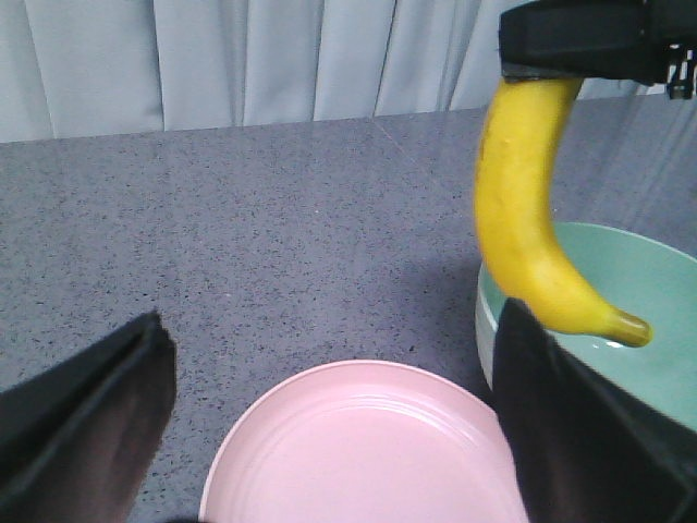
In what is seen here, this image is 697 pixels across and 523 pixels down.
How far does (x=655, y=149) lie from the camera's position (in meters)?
0.782

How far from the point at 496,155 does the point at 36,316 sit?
339mm

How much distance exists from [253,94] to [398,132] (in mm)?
196

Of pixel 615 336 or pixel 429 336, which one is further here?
pixel 429 336

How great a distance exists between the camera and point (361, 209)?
0.559m

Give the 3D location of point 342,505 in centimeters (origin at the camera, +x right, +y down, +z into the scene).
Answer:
(-0.4, 15.3, 30.7)

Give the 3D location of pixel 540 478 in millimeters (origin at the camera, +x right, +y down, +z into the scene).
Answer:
(32, 40, 90)

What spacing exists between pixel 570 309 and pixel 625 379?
15.8 centimetres

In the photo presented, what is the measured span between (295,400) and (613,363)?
0.800 feet

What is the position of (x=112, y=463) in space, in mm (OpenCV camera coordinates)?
(-36, 34, 81)

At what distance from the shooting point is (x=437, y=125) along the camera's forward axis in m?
0.754

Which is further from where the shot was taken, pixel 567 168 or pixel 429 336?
pixel 567 168

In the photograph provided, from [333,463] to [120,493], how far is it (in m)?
0.260

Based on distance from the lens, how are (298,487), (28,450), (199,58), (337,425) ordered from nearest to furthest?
1. (28,450)
2. (298,487)
3. (337,425)
4. (199,58)

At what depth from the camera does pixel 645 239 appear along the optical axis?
39.8 cm

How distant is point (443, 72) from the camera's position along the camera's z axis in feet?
2.511

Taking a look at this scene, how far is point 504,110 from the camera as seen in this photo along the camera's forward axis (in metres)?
0.273

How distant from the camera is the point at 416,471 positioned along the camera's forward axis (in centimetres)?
32.8

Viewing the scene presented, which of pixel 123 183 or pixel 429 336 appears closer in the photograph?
pixel 429 336

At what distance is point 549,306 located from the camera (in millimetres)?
284

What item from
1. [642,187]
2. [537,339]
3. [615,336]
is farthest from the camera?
[642,187]

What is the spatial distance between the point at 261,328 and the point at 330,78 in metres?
0.395

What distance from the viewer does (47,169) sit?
0.541m
